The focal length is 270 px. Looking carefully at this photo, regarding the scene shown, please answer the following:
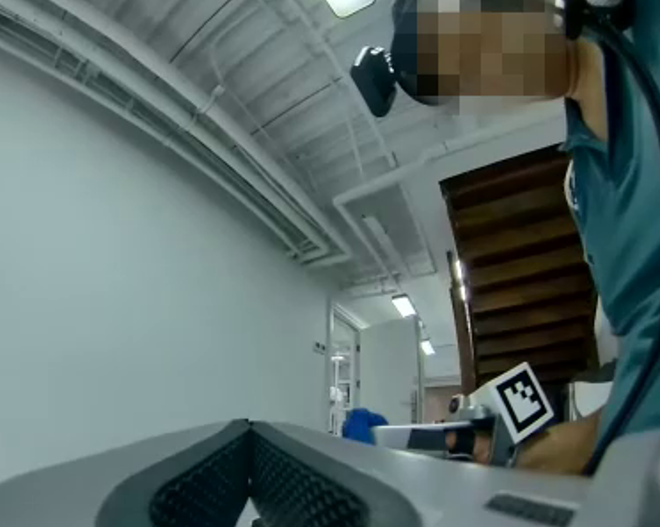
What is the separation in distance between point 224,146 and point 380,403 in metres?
2.74

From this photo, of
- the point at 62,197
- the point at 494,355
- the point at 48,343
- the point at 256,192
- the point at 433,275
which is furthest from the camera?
the point at 433,275

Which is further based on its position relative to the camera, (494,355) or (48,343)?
(494,355)

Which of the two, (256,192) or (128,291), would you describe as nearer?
(128,291)

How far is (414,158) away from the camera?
2.00 meters

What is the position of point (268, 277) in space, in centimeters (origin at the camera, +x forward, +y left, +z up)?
(197.4, 45.1, -10.4)

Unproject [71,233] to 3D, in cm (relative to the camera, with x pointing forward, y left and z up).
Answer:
(80.8, 108.3, 16.2)

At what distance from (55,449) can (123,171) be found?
1376 mm

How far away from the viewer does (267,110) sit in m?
1.61

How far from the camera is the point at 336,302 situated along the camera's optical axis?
2870mm

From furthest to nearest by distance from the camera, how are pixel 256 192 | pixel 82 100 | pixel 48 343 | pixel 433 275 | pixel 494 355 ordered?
pixel 433 275, pixel 494 355, pixel 256 192, pixel 82 100, pixel 48 343

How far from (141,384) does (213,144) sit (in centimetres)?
132.9

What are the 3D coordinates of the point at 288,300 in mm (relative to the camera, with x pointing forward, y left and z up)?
(2114, 323, -296)

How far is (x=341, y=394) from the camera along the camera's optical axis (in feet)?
8.90

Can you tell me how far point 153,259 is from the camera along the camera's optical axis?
1.16 metres

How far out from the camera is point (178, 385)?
3.531 ft

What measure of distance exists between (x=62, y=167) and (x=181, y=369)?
3.861 ft

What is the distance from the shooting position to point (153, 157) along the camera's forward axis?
1.32m

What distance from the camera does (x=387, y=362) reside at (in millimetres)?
2852

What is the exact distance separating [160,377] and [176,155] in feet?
4.50

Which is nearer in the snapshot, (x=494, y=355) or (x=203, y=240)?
(x=203, y=240)

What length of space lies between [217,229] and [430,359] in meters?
3.74

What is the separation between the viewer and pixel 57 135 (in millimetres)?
814
